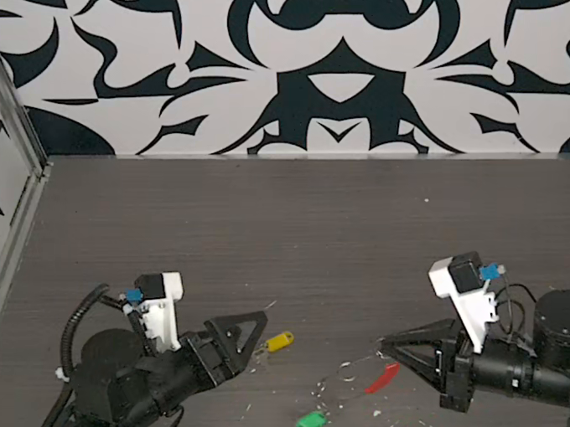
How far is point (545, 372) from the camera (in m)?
0.592
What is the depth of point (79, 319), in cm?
56.6
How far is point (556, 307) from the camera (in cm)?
55.8
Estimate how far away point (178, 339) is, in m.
0.695
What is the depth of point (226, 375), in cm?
67.9
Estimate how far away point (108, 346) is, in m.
0.612
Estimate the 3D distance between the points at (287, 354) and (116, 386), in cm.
40.2
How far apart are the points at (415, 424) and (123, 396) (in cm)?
45.3
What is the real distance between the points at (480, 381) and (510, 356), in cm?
3.9
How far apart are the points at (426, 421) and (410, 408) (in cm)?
2.9
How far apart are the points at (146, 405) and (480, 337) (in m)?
0.347
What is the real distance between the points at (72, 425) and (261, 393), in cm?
35.0
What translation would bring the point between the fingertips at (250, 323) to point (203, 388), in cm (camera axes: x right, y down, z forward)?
-4.5, 6.1, -7.1
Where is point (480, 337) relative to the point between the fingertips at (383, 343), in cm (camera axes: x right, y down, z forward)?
9.1, -1.5, -5.1
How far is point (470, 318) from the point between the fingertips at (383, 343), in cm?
10.7
